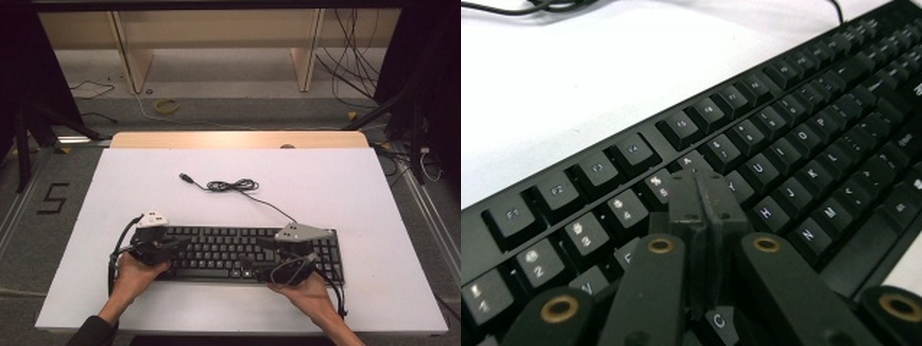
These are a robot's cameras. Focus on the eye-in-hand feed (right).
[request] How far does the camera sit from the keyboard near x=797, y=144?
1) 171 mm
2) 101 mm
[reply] 1) 171 mm
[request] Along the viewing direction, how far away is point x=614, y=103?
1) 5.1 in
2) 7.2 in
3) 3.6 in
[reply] 2) 7.2 in
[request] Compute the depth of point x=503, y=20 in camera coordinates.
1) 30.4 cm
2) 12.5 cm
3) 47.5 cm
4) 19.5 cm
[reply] 4) 19.5 cm
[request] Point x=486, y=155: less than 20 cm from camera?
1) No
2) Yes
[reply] 2) Yes
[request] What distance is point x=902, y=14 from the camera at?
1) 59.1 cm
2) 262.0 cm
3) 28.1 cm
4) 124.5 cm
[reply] 3) 28.1 cm
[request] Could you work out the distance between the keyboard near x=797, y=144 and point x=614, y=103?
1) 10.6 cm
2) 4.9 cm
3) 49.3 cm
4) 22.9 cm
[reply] 1) 10.6 cm
